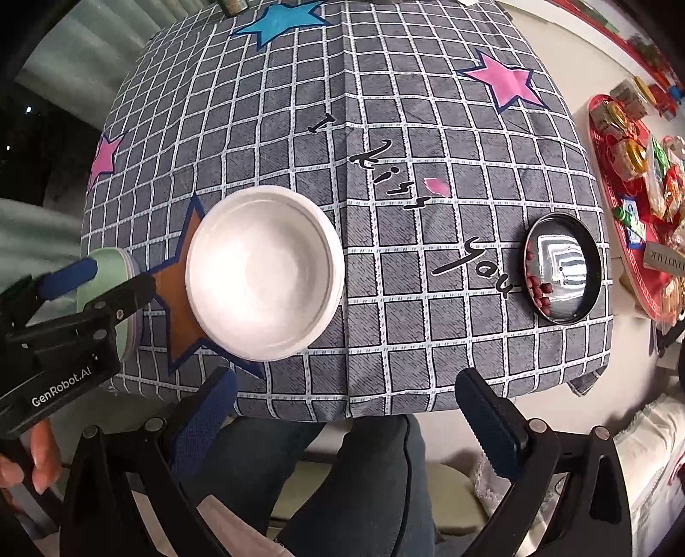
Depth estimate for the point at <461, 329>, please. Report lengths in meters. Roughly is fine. 0.23 m
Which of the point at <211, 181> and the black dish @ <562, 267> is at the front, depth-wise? the black dish @ <562, 267>
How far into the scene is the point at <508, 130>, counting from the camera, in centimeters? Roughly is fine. 23 cm
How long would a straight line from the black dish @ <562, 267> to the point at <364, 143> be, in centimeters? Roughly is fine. 26 cm
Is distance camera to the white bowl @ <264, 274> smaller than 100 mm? no
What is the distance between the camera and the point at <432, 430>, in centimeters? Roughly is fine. 64 cm
